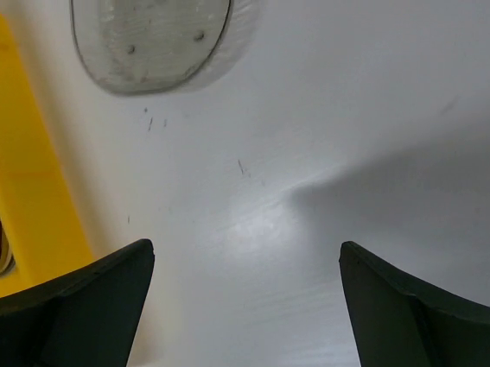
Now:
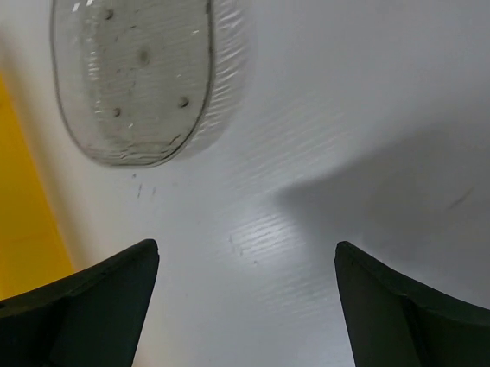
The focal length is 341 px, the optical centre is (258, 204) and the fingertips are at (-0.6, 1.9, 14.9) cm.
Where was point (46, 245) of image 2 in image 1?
[49, 182]
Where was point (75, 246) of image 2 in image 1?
[77, 183]
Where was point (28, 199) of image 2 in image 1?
[33, 138]
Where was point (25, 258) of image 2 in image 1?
[30, 191]
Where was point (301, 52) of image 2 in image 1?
out of view
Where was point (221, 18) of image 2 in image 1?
out of view
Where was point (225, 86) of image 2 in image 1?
[241, 19]
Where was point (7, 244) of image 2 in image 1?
[14, 177]
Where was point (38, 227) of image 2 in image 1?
[42, 165]
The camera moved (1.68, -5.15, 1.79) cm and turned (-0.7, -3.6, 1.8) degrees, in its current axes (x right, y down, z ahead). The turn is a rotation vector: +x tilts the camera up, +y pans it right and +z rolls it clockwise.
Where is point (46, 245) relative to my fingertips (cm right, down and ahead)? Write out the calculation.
In image 1: (49, 182)
Lens distortion: small
Corrected for the turn = (49, 182) rotated by (0.7, 3.6, -1.8) degrees = (77, 185)
Shift in y = 185 − 245 = -60 px
Pixels from centre = 185 − 204 = -19 px
Depth = (focal length × move down − pixels from centre × move ahead) / shift = (341 × (-5.15) − (-19) × 1.79) / (-60) = (-1756.15 − (-34.01)) / (-60) = -1722.14 / (-60) = 28.7 cm
Right of the camera ≈ -18.1 cm
Down from the camera ≈ 3.5 cm
Offset = (right, down, depth) − fingertips = (-18.1, 3.5, 28.7) − (-0.6, 1.9, 14.9) = (-17.5, 1.6, 13.8) cm
Between the fingers? no
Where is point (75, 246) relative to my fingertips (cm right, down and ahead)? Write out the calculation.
In image 1: (77, 183)
Lens distortion: small
Corrected for the turn = (77, 183) rotated by (0.7, 3.6, -1.8) degrees = (103, 185)
Shift in y = 185 − 246 = -61 px
Pixels from centre = 185 − 204 = -19 px
Depth = (focal length × move down − pixels from centre × move ahead) / shift = (341 × (-5.15) − (-19) × 1.79) / (-61) = (-1756.15 − (-34.01)) / (-61) = -1722.14 / (-61) = 28.2 cm
Right of the camera ≈ -15.3 cm
Down from the camera ≈ 3.5 cm
Offset = (right, down, depth) − fingertips = (-15.3, 3.5, 28.2) − (-0.6, 1.9, 14.9) = (-14.7, 1.6, 13.3) cm
Between the fingers? no
